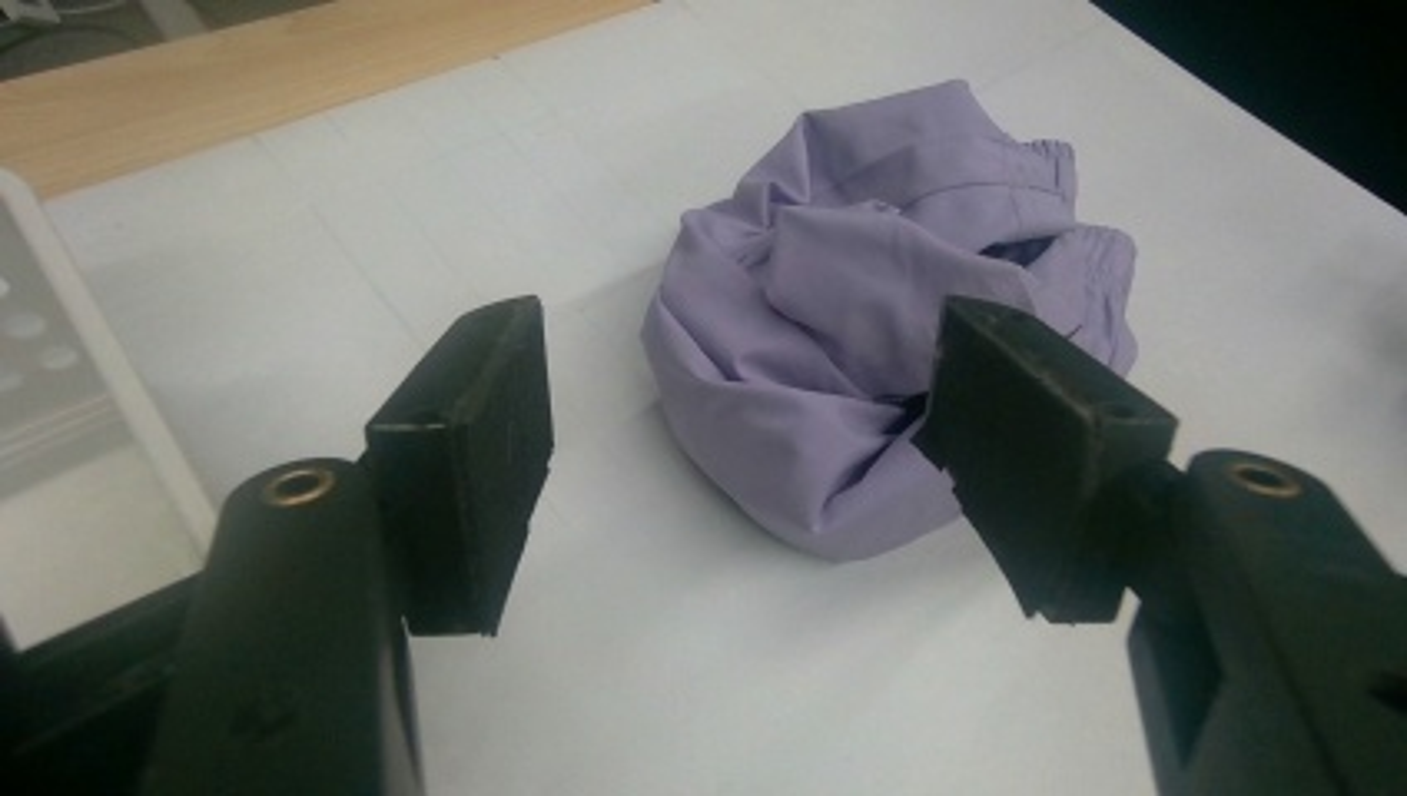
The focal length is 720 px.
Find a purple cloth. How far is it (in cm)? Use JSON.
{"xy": [917, 200], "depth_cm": 23.8}
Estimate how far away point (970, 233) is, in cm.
22.8
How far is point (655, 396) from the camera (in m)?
0.280
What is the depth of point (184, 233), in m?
0.278
